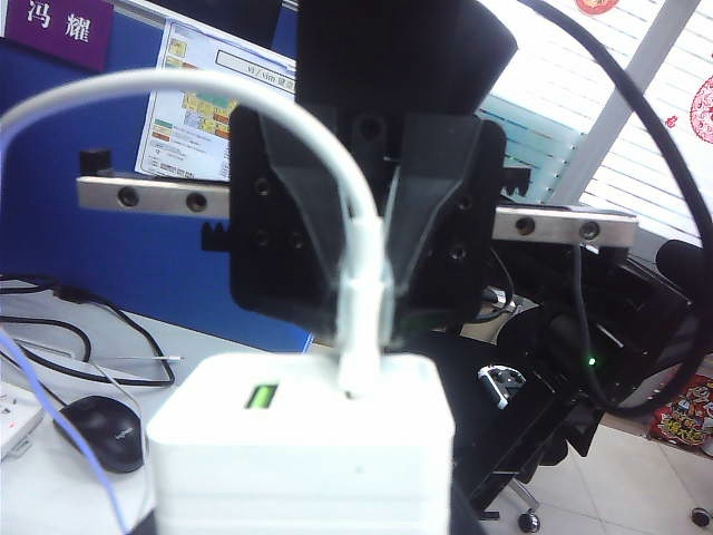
Quick one: depth of the spot at column 216, row 154? Measure in centimetres.
=> about 69.6 cm
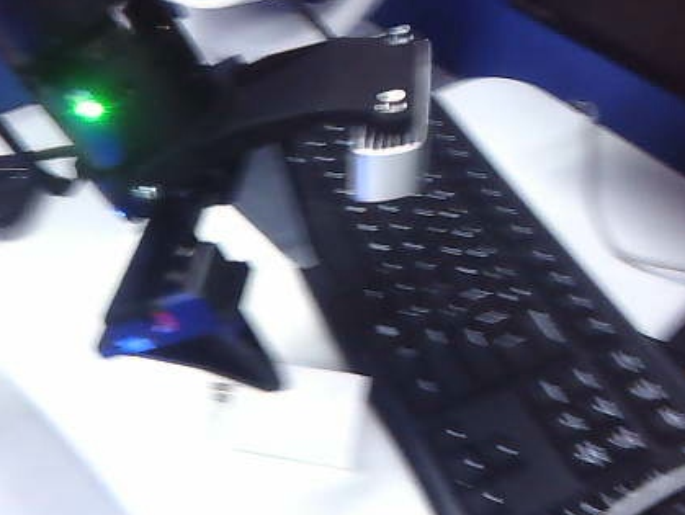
Quick one: depth of the spot at column 149, row 190? Measure in centimetres.
=> about 26.3 cm
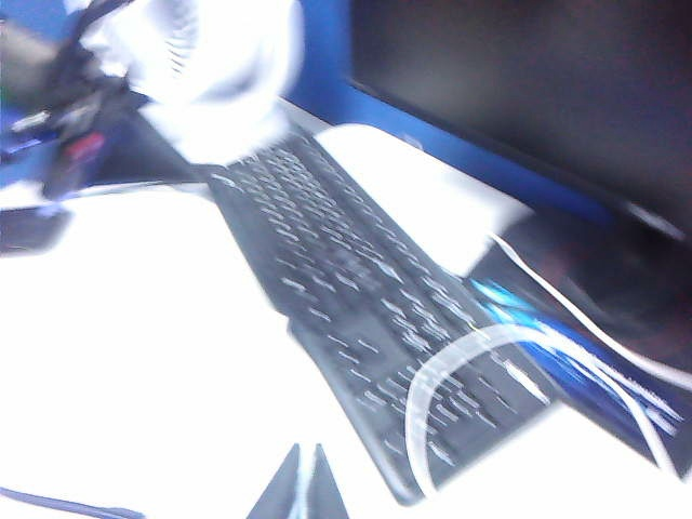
Quick one: depth of the spot at column 93, row 163? Measure in centimetres.
=> about 27.5 cm
